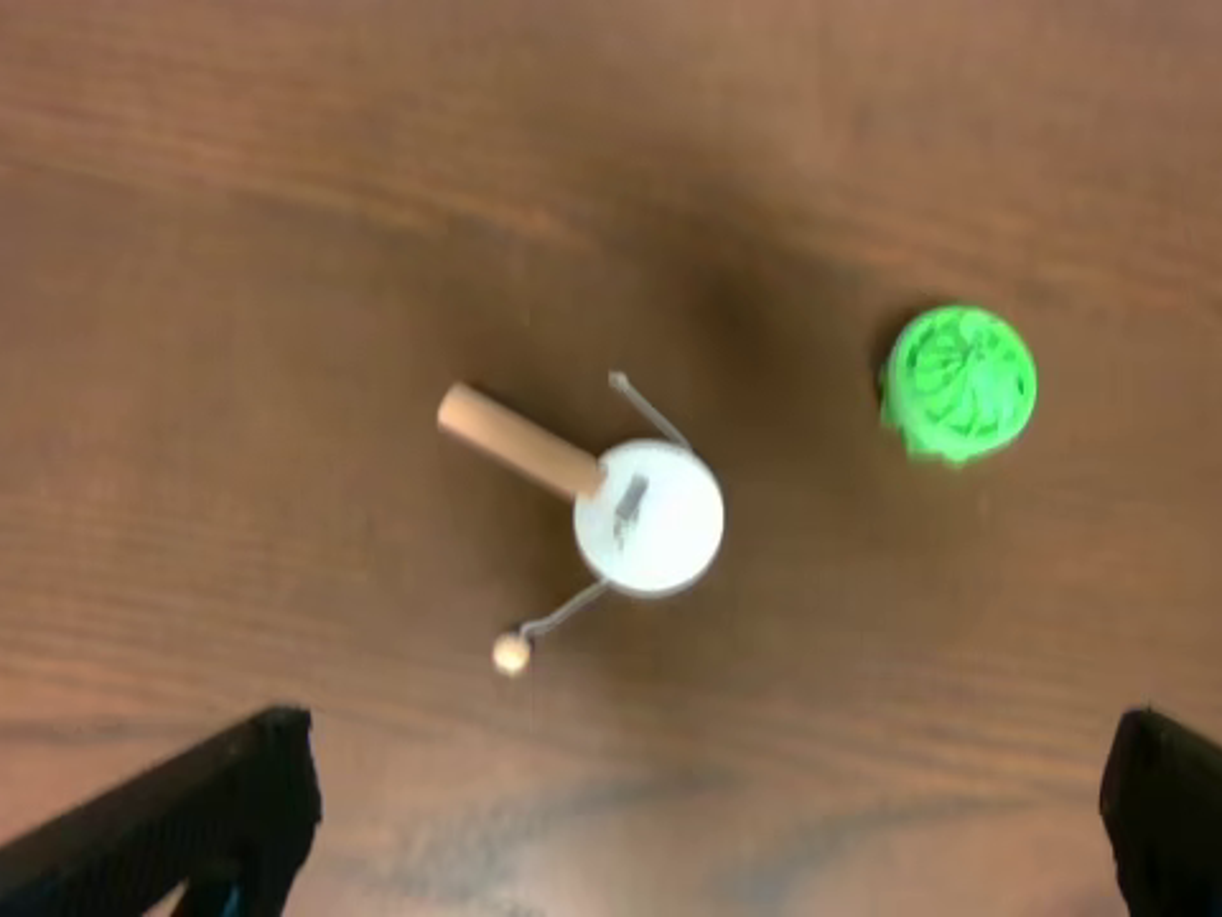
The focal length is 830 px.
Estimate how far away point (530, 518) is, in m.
0.283
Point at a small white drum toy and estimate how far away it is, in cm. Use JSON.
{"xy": [645, 492], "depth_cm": 27.8}
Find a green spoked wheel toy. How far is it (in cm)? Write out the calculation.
Pixel: (961, 373)
Edges: (959, 306), (959, 464)
Size in the image = 464 - 306 = 158 px
Actual size: about 5.5 cm
Depth = focal length * actual size / size in the image = 830 * 5.5 / 158 = 28.9 cm
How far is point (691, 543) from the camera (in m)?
0.275
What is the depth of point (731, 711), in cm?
27.2
